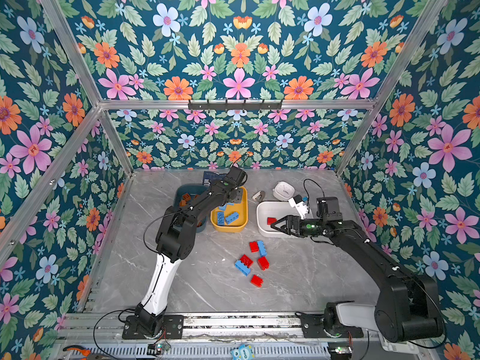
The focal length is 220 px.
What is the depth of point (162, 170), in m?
1.262
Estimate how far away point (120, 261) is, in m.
0.906
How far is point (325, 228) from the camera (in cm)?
65.1
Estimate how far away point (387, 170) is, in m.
0.913
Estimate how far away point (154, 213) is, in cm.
104.8
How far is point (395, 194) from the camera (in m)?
0.873
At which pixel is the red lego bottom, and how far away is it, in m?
(255, 280), 0.853 m
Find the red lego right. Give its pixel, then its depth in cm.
(262, 261), 88.1 cm
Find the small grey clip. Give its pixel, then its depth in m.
(259, 196), 1.087 m
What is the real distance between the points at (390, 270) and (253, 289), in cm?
48.8
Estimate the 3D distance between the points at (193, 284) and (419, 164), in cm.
92.1
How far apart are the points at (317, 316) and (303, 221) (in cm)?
33.7
